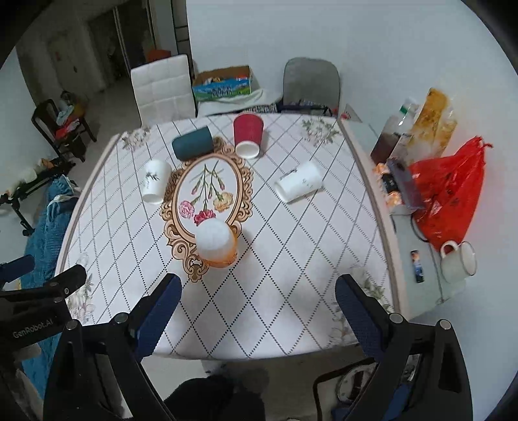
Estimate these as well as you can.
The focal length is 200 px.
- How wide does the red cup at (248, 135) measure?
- 73 millimeters
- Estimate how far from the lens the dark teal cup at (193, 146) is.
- 467 millimeters
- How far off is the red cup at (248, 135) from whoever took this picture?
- 464 millimeters
